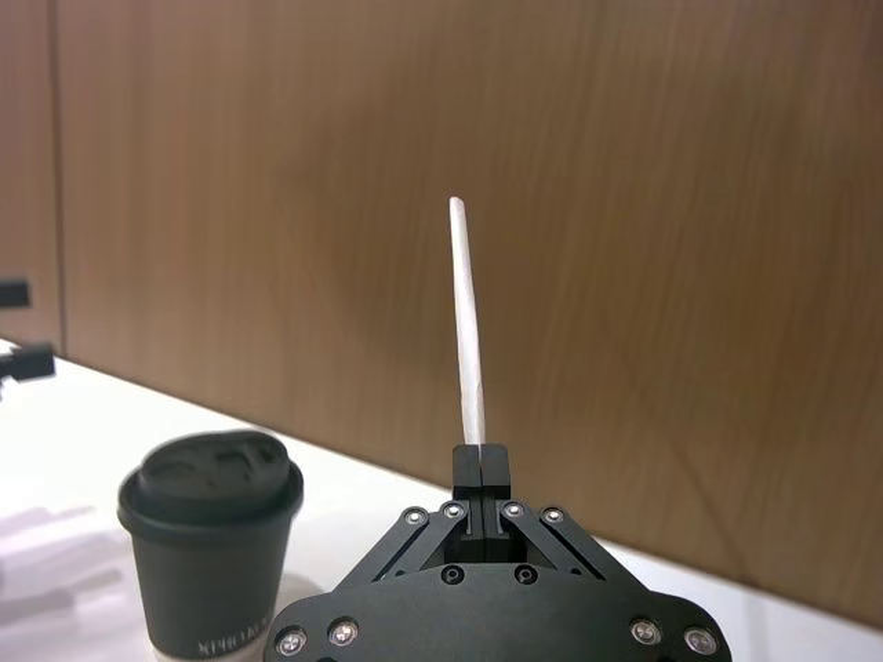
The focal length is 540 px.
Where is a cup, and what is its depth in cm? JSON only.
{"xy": [196, 568], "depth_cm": 24.9}
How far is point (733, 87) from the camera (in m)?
0.347
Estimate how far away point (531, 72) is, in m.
0.391
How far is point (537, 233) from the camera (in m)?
0.415
